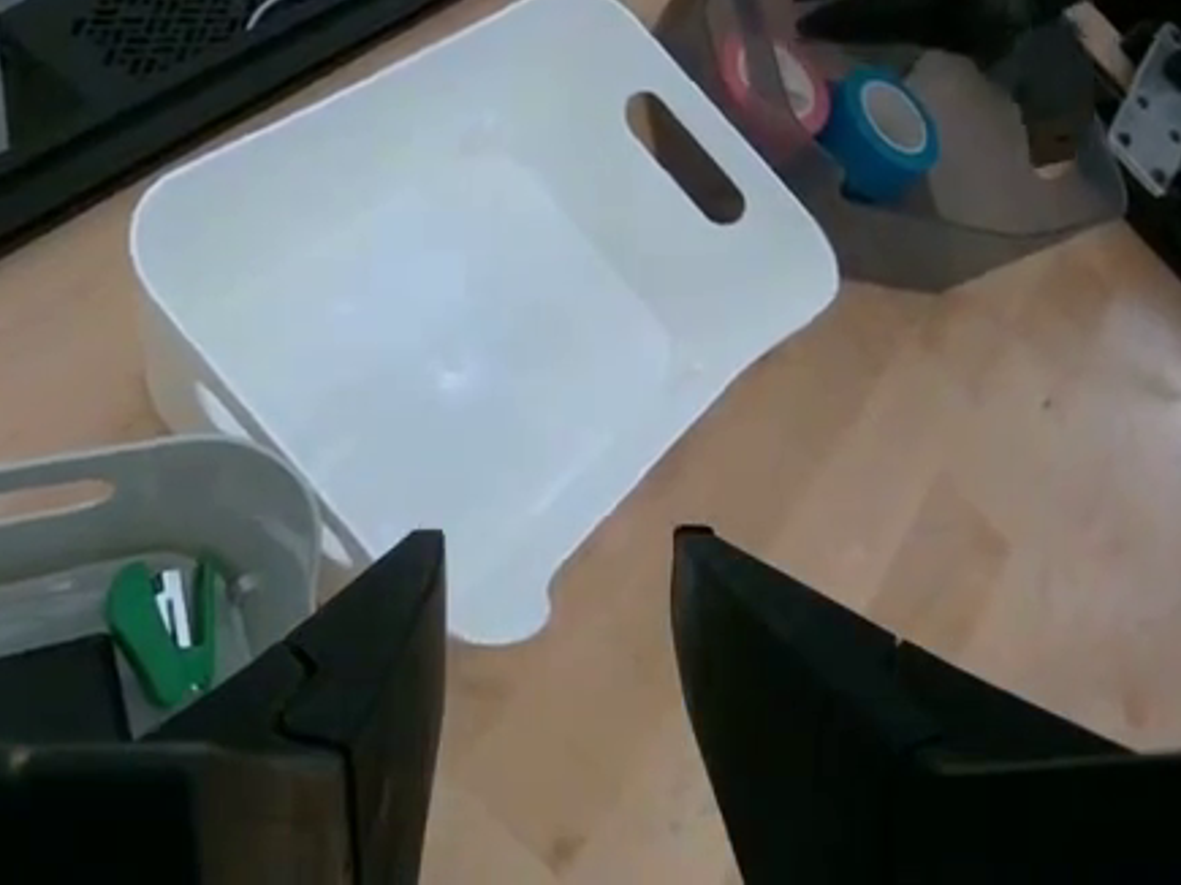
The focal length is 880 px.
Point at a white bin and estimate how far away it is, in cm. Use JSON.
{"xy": [460, 310], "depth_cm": 32.1}
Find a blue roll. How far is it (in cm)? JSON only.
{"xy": [883, 139], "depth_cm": 42.3}
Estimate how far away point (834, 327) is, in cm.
40.2
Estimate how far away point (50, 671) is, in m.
0.196
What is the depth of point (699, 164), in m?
0.338
